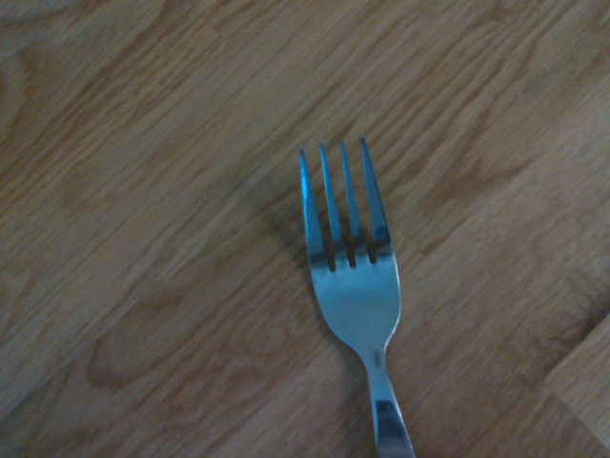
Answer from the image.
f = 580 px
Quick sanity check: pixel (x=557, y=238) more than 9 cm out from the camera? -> Yes.
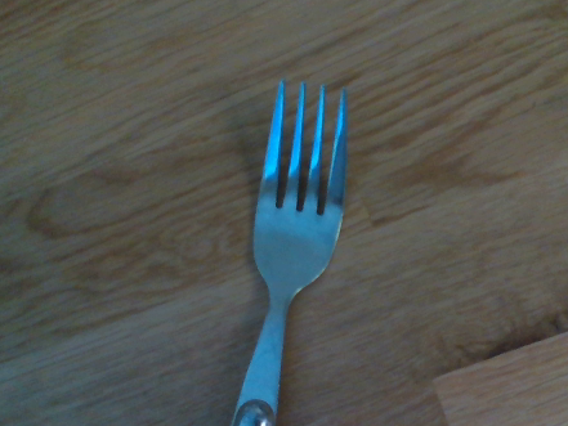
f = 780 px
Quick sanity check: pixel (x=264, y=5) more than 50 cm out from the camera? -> No.
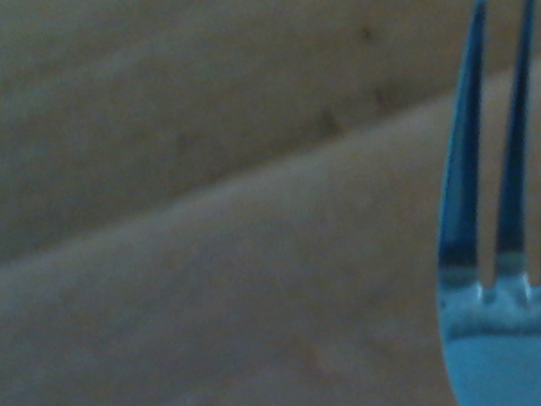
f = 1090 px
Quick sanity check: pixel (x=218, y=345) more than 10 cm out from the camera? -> Yes.
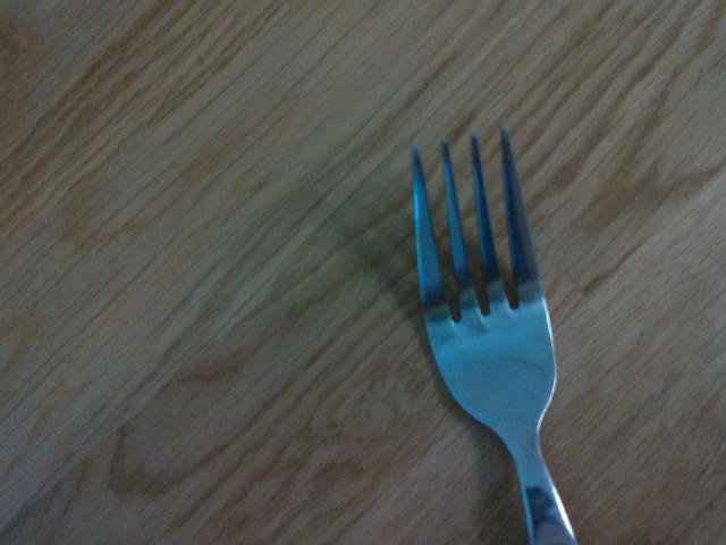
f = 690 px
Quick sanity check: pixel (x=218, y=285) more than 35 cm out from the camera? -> No.
